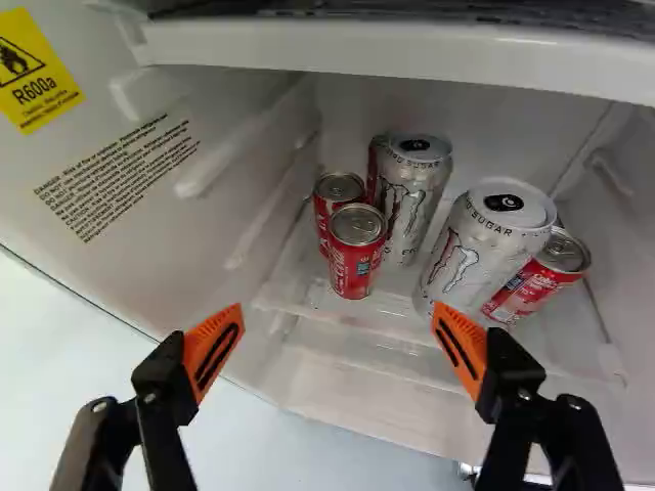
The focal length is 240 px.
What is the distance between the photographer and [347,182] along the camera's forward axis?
26.6 cm

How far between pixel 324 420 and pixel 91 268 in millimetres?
543

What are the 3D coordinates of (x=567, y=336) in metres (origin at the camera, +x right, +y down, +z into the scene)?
(0.282, 0.098, 0.292)

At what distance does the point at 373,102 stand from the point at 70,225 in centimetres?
37.0

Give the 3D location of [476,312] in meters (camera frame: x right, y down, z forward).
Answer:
(0.129, 0.053, 0.226)

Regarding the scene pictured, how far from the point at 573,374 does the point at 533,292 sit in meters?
0.105

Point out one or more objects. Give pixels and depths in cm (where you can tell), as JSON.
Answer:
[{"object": "yellow warning label", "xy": [37, 71]}, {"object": "tall silver can", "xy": [409, 194], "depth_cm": 22.3}]

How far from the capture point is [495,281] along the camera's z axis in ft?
0.606

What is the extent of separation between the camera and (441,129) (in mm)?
359

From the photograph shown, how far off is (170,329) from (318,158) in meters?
0.340

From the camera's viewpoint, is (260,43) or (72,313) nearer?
(260,43)

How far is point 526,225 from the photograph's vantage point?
153 mm

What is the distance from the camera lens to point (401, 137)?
0.754 feet

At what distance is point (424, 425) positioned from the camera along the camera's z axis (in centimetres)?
51.7

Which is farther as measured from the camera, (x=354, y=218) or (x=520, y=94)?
(x=520, y=94)

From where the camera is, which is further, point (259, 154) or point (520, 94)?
point (520, 94)

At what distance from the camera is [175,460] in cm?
8.1

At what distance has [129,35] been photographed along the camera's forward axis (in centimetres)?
11.3
